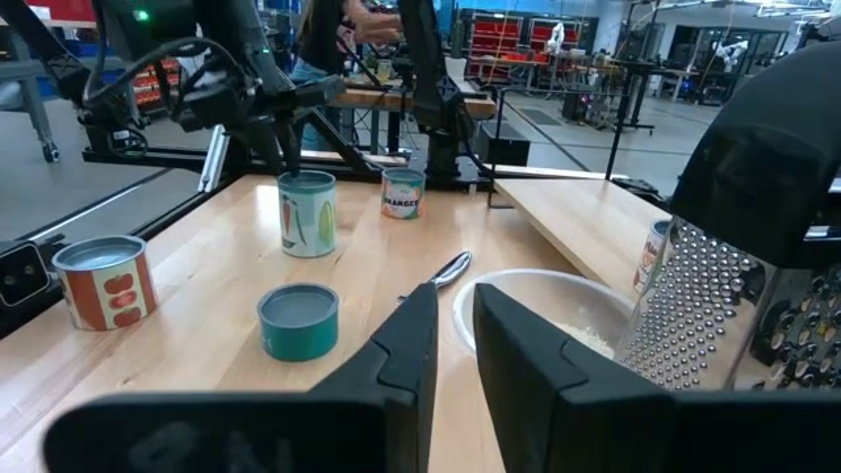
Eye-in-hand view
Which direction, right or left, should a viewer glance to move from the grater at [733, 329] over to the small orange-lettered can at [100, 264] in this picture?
left
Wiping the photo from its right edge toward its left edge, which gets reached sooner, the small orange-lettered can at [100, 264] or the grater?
the grater
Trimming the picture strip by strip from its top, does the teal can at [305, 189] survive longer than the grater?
no
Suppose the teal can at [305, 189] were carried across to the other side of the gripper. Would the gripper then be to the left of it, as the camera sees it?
yes
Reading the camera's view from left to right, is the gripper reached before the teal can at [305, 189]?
no
